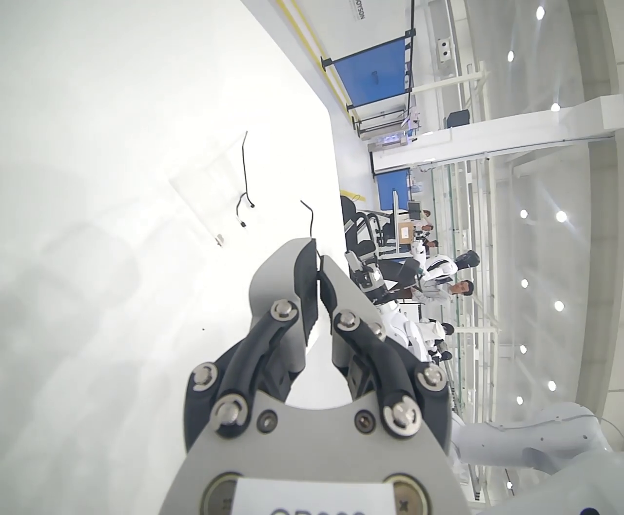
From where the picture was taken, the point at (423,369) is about 7.3 centimeters away.
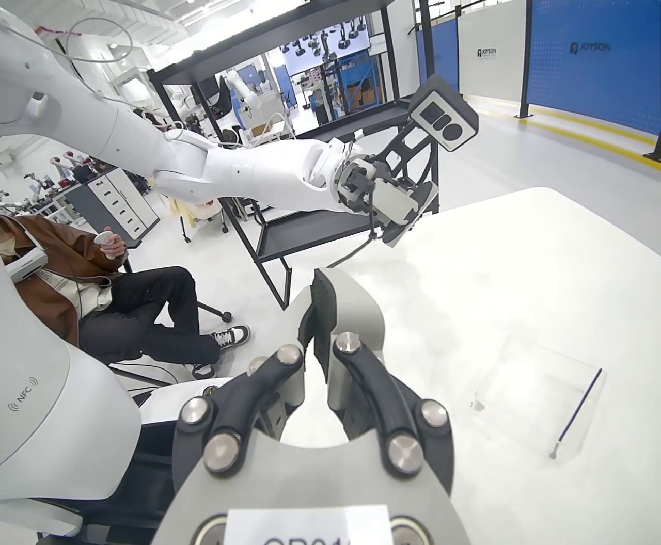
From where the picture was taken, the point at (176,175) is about 41.7 centimeters away.
